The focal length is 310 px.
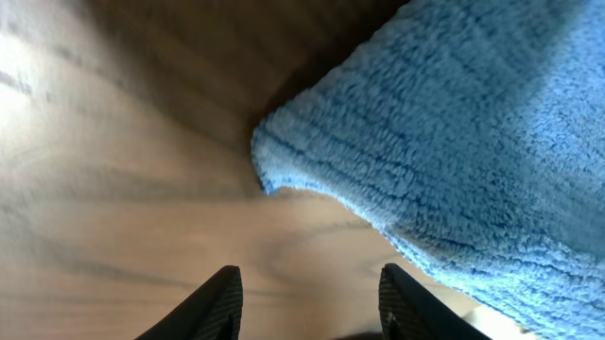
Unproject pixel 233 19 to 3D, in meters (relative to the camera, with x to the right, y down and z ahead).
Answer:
(-0.015, -0.033, 0.066)

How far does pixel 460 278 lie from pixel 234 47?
0.10 m

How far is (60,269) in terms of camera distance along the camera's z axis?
10.0 cm

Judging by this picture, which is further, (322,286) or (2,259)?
(322,286)

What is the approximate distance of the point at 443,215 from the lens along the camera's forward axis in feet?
0.29

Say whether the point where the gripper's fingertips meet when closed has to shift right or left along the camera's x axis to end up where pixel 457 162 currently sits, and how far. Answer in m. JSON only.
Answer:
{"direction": "right", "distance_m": 0.045}

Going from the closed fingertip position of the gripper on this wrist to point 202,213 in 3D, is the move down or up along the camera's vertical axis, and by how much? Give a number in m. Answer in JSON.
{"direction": "up", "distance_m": 0.019}

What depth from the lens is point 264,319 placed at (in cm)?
21.2

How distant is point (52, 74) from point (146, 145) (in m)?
0.03

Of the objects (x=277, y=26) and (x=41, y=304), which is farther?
(x=41, y=304)

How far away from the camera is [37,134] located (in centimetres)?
6.7

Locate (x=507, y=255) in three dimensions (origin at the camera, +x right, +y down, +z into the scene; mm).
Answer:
(62, 26, 94)

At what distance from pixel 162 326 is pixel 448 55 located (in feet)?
0.29

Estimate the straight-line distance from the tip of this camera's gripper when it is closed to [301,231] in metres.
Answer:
0.05

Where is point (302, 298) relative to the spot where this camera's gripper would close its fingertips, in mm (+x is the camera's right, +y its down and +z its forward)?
(-1, 55, 117)

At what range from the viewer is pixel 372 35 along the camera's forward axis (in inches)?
3.23

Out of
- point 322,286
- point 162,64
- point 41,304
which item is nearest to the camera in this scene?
point 162,64

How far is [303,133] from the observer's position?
8.0 cm

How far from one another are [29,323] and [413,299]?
0.14 meters

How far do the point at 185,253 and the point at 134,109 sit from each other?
6.9 centimetres

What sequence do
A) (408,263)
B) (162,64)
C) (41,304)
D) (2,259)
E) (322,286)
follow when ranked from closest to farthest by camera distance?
(162,64), (2,259), (41,304), (322,286), (408,263)

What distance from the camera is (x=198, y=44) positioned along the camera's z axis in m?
0.07

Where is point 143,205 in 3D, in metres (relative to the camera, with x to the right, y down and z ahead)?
(-0.050, 0.011, 0.094)

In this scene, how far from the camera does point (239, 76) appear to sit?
2.98 inches

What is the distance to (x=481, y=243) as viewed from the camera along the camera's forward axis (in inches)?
3.61

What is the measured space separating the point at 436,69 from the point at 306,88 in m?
0.03

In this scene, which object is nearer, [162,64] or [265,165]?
[162,64]
